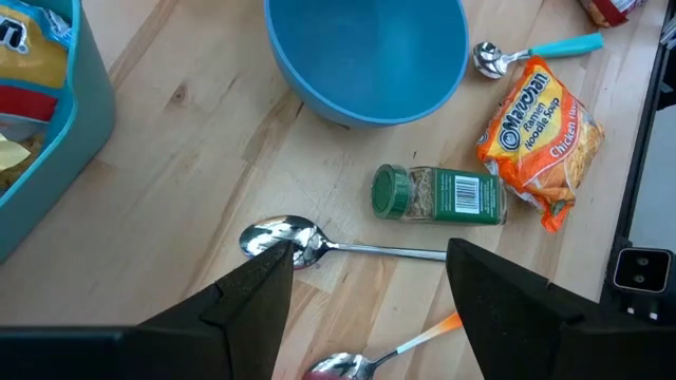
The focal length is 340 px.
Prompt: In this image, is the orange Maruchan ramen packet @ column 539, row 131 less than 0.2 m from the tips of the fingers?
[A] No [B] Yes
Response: A

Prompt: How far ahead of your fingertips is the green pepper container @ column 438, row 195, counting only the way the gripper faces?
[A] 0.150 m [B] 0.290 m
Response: A

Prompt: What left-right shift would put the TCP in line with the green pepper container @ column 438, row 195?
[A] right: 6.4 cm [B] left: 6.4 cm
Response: A

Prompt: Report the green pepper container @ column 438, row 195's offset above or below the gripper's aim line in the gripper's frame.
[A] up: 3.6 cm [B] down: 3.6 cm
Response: B

